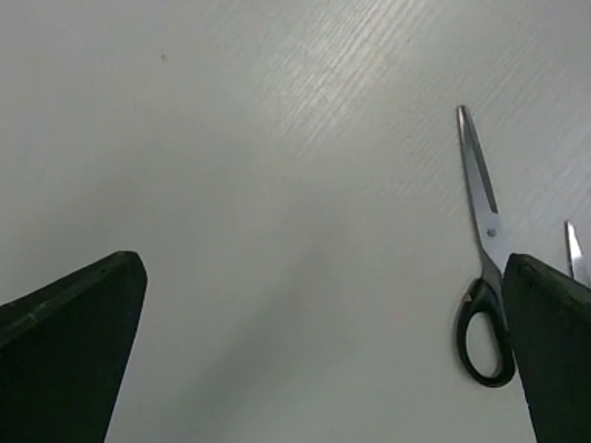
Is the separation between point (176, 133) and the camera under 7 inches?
no
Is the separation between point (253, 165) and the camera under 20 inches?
yes
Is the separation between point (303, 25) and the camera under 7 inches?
no
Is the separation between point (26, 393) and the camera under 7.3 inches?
yes
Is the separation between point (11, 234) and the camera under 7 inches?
no
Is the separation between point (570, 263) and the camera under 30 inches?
yes
